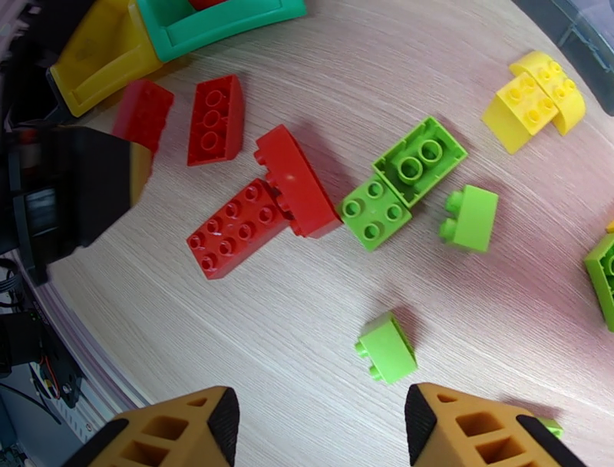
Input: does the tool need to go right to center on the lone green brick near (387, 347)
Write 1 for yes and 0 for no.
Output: 1
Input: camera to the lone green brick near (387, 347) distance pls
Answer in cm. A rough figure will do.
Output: 16 cm.
